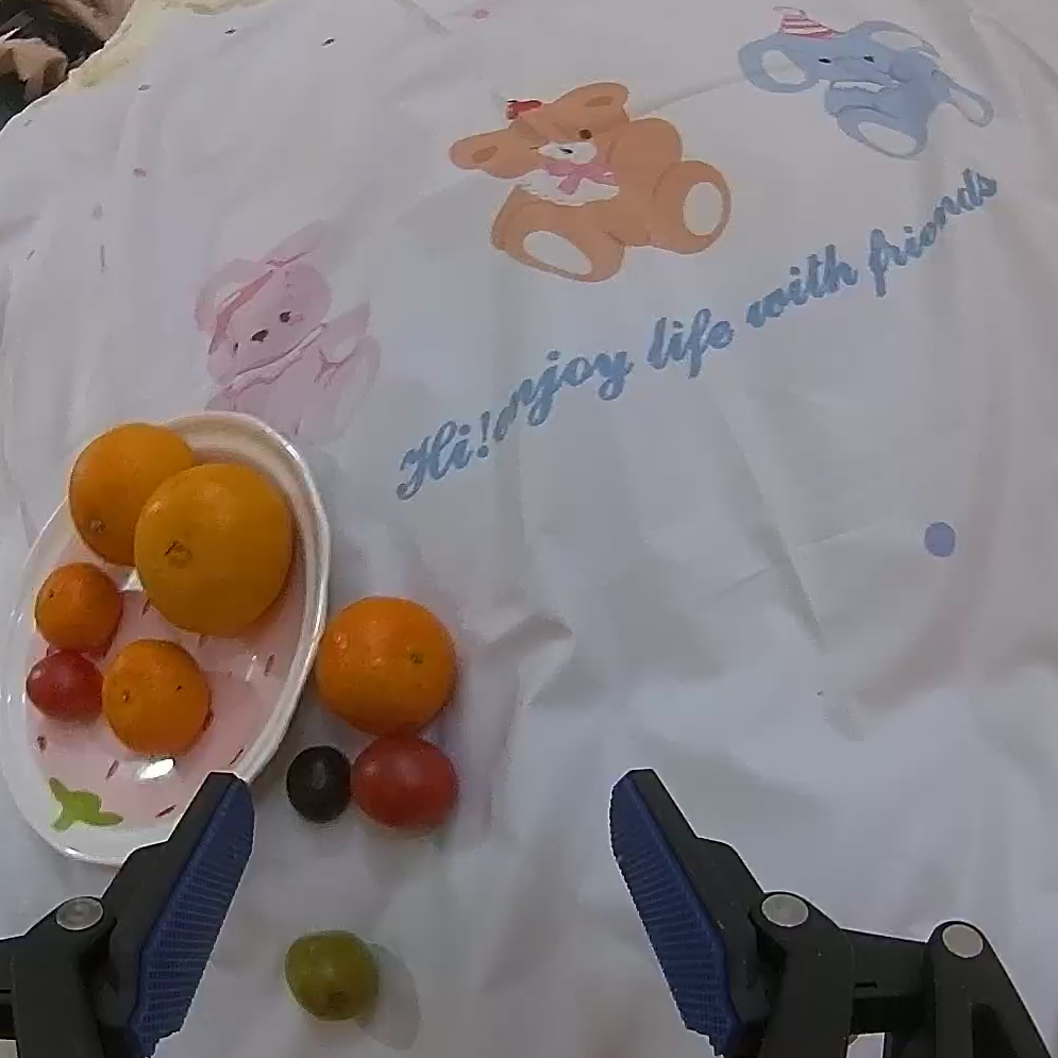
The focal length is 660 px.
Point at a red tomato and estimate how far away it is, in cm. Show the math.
Position in the image: (401, 778)
Edges: (404, 735), (404, 829)
Size in the image = 829 − 735 = 94 px
True size ≈ 2.8 cm
Depth = focal length × true size / size in the image = 660 × 2.8 / 94 = 19.7 cm
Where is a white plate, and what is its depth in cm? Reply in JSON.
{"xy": [258, 672], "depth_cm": 24.4}
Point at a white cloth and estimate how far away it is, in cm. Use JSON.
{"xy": [702, 576], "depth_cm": 18.0}
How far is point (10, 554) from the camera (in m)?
0.318
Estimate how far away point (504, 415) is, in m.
0.216
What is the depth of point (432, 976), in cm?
17.9
